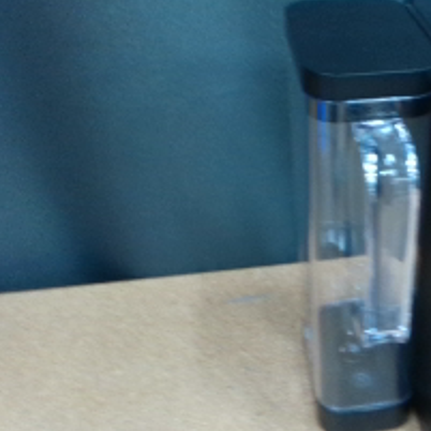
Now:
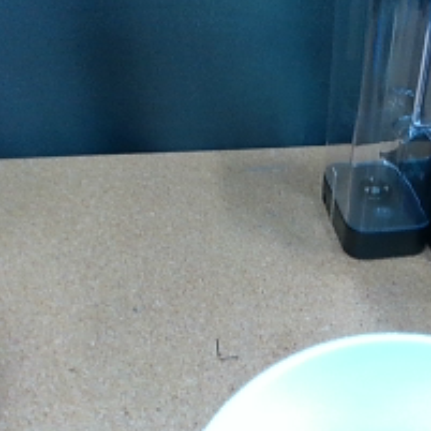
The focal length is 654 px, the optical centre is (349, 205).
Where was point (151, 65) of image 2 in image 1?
[122, 198]
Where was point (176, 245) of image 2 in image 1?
[138, 418]
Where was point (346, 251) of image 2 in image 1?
[320, 424]
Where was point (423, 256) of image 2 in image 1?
[407, 429]
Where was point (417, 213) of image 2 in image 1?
[395, 388]
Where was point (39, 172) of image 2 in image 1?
[12, 315]
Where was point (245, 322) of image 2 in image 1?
out of view
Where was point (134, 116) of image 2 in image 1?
[110, 246]
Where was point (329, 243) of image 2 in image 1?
[303, 410]
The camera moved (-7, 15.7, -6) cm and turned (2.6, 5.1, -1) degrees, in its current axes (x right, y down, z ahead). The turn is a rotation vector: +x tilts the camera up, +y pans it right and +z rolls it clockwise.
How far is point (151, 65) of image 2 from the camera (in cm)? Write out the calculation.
Same point in image 1: (122, 198)
Lens distortion: small
Corrected for the turn = (122, 198) rotated by (-2.6, -5.1, 1) degrees = (54, 223)
Parallax in y = 223 - 65 = 158 px
Pixels from centre = 223 - 205 = 18 px
Depth = (focal length × move down - pixels from centre × move ahead) / parallax = (654 × 15.7 - 18 × (-6)) / 158 = (10267.8 - (-108)) / 158 = 10375.8 / 158 = 65.7 cm
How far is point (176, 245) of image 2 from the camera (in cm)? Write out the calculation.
Same point in image 1: (138, 418)
Lens distortion: small
Corrected for the turn = (138, 418) rotated by (-2.6, -5.1, 1) degrees = (63, 455)
Parallax in y = 455 - 245 = 210 px
Pixels from centre = 455 - 205 = 250 px
Depth = (focal length × move down - pixels from centre × move ahead) / parallax = (654 × 15.7 - 250 × (-6)) / 210 = (10267.8 - (-1500)) / 210 = 11767.8 / 210 = 56.0 cm
